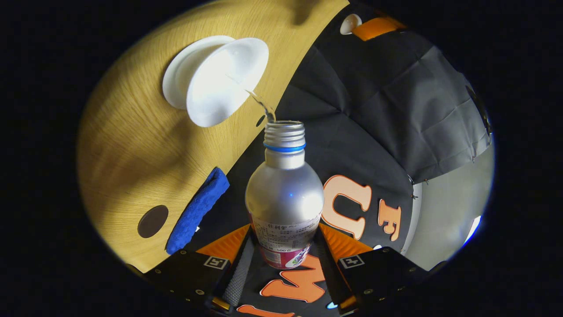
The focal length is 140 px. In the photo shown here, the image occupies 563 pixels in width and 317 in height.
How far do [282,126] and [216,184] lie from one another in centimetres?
38.6

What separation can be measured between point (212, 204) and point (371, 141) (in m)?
0.859

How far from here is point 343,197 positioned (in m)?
0.620

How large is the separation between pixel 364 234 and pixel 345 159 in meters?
0.482

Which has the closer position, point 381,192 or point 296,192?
point 296,192

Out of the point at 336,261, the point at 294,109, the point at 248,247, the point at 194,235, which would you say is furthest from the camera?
the point at 294,109

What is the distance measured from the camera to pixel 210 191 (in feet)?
1.199

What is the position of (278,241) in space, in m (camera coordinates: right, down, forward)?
(-0.004, 0.069, 0.093)

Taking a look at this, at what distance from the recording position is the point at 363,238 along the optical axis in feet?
1.813

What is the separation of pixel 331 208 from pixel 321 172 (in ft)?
0.643

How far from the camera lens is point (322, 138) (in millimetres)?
686

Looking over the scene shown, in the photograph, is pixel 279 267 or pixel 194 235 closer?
pixel 279 267

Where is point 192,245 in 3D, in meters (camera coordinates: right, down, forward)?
(-0.377, 0.389, 0.395)

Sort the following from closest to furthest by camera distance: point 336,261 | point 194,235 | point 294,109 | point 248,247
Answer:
point 336,261, point 248,247, point 194,235, point 294,109

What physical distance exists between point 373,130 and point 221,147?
2.633ft

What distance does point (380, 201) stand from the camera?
0.688 meters

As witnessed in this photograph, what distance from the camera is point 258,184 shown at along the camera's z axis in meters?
0.090

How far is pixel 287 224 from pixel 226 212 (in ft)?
1.622

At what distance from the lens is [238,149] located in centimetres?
49.0

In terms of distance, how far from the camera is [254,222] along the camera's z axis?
0.319 feet

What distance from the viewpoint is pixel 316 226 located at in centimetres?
10.6

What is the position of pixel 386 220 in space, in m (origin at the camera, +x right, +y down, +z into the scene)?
(0.668, 0.429, 0.656)
